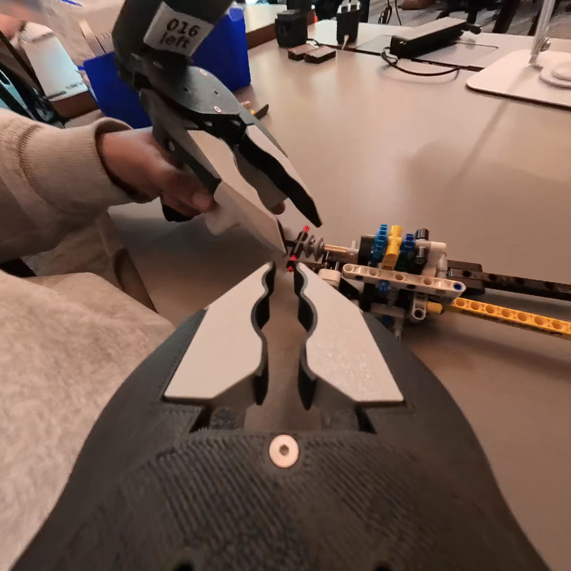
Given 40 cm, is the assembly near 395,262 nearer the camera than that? yes
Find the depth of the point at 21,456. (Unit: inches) approximately 4.0 in
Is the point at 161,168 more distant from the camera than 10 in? no
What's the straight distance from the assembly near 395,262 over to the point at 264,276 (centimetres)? approximately 8.5 cm
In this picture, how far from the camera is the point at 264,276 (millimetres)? approximately 116 mm
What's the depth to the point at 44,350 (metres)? approximately 0.136 m
